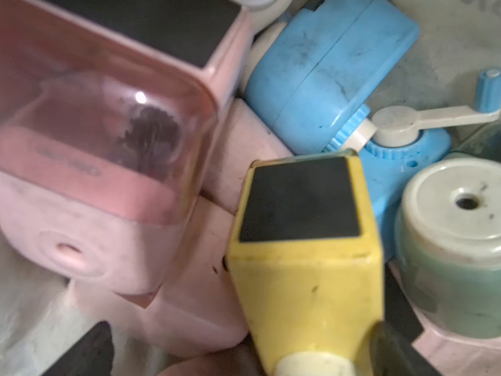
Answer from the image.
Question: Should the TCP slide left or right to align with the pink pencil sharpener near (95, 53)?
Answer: left

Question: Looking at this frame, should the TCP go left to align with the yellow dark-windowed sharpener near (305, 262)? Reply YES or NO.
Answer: NO

